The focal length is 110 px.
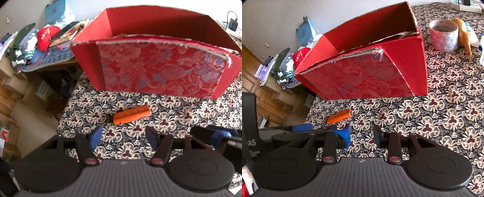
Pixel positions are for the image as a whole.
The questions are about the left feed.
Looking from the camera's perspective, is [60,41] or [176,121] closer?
[176,121]

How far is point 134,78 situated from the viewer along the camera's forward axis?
0.19 meters

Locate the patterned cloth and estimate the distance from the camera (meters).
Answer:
(93, 106), 0.237 meters

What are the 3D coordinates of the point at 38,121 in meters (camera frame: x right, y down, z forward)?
(-1.005, 0.247, 1.010)

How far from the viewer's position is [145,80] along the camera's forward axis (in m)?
0.19

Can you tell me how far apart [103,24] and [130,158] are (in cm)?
31.0

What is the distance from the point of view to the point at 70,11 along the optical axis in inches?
20.53

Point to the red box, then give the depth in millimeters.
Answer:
(158, 67), 160 millimeters

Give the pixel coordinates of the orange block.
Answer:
(132, 115)

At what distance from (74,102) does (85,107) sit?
3.5cm

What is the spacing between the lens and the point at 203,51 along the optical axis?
0.363 feet

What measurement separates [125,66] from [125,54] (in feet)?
0.08

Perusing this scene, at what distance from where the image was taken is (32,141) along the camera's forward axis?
885 mm

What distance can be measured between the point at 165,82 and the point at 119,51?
98 millimetres

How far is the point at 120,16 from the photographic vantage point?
0.802 feet

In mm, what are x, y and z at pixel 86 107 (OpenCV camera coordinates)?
(-84, 14, 239)

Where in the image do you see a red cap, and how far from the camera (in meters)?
(44,37), 0.417 meters

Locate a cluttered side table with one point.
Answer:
(49, 60)

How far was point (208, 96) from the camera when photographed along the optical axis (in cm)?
19.3

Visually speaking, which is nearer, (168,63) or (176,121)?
(168,63)

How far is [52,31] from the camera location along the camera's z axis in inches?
17.92

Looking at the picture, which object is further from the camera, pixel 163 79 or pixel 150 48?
pixel 163 79
